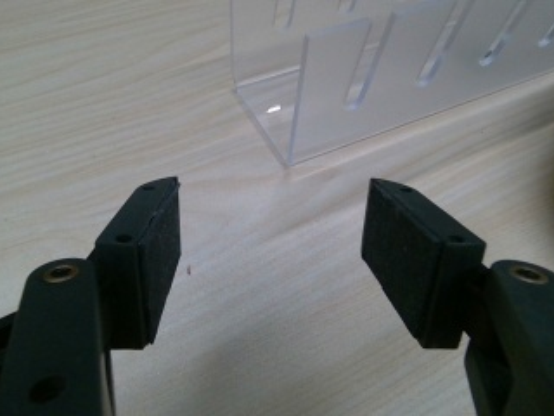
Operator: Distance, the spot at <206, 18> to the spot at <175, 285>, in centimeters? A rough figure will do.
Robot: About 19 centimeters
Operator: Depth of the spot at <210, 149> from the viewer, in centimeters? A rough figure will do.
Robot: About 18 centimeters
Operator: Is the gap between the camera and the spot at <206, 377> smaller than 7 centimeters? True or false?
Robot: False
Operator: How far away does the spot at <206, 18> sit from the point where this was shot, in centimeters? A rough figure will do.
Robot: About 25 centimeters
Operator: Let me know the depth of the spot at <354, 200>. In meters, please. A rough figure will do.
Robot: About 0.17 meters
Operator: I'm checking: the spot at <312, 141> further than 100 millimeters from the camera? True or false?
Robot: True
